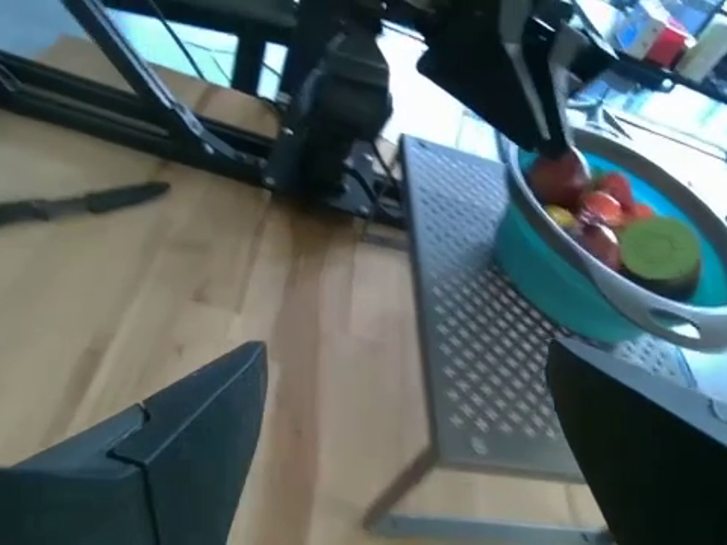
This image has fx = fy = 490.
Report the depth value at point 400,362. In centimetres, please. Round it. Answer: About 46 centimetres.
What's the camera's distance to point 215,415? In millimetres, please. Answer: I'd say 77 millimetres.
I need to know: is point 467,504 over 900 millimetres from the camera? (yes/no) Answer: no
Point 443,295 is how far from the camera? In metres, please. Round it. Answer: It's about 0.34 metres away.
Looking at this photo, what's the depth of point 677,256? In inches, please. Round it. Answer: Somewhere near 12 inches.
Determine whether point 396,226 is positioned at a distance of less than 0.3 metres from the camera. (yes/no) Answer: no
